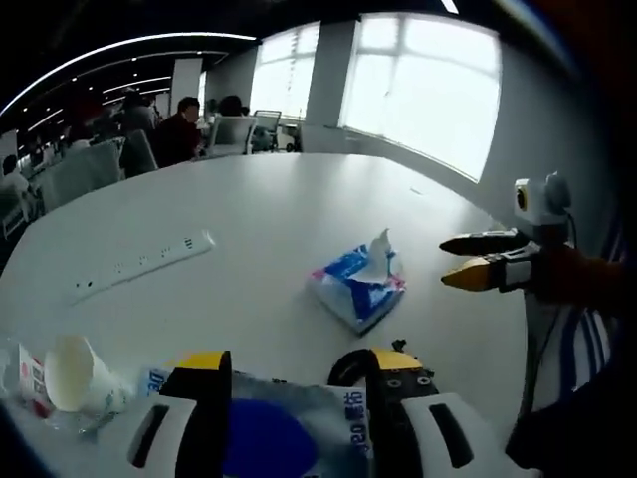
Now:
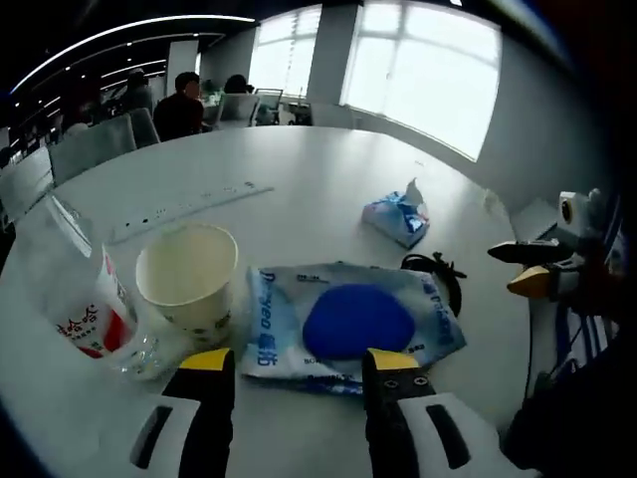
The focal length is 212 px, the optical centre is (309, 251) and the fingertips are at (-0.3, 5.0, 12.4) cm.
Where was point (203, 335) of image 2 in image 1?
[101, 416]
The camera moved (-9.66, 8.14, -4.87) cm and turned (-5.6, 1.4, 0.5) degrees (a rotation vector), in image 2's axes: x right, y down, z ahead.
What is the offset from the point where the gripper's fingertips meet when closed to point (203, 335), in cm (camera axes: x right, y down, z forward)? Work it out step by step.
Match in image 1: (101, 416)
Lens distortion: too large to triangulate
Depth ≈ 13.7 cm
Right of the camera ≈ -8.1 cm
Down from the camera ≈ 6.3 cm
Offset = (right, down, depth) - fingertips = (-8.1, 6.3, 13.7) - (-0.3, 5.0, 12.4) = (-7.8, 1.3, 1.3) cm
Between the fingers? no
